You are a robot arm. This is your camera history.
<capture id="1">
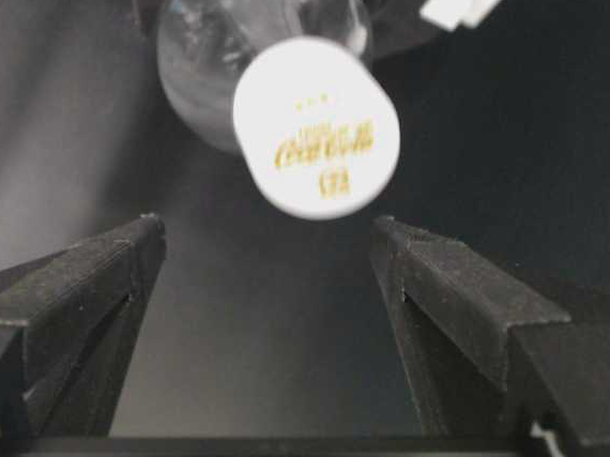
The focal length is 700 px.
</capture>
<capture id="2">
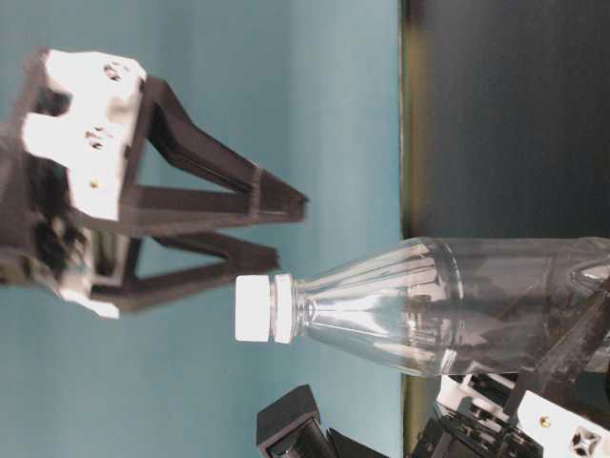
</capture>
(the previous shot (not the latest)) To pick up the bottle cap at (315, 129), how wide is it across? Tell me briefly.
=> To grasp the bottle cap at (315, 129), the gripper must open about 0.033 m.
